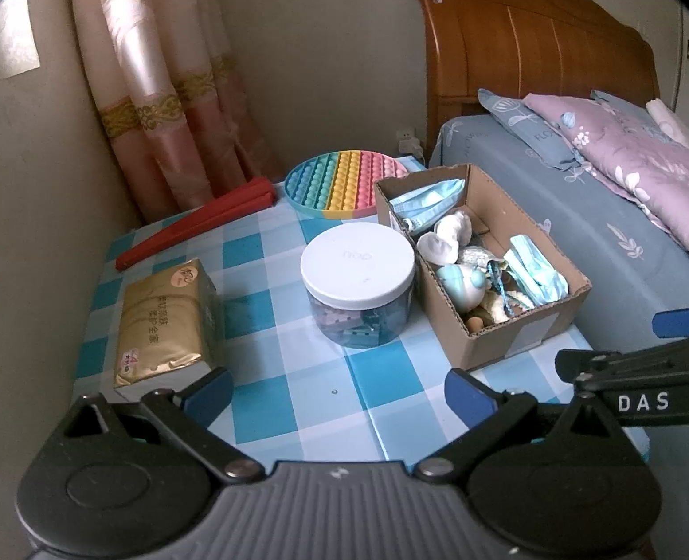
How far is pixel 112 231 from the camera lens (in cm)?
48.4

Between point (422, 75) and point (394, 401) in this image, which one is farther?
point (422, 75)

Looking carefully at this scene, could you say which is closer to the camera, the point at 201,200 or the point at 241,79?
the point at 201,200

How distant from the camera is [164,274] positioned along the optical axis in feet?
1.00

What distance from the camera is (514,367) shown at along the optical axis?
0.859ft

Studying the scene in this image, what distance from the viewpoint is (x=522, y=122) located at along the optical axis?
82.5 cm

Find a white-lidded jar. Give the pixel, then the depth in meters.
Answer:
(358, 285), 0.257 meters

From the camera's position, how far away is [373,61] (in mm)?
976

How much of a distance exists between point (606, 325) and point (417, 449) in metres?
0.58

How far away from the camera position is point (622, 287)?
18.75 inches

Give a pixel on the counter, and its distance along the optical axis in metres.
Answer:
[271,407], 0.262 metres

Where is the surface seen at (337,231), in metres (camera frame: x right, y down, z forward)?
(-0.007, -0.045, 0.305)

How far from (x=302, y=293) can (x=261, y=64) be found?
36.75 inches

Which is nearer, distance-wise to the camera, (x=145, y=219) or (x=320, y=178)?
(x=320, y=178)

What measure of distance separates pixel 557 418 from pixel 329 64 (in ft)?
3.87

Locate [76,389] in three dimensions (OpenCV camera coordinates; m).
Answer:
(-0.319, 0.127, 0.280)

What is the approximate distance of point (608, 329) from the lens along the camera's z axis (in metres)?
0.52

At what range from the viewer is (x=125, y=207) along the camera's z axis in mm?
549

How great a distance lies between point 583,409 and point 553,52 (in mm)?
1462

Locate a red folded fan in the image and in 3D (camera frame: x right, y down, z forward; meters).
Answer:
(196, 225), at (-0.217, -0.081, 0.447)

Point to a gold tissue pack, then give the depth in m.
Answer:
[162, 321], 0.261 m

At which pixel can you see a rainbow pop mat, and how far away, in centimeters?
(338, 183), 48.8 centimeters
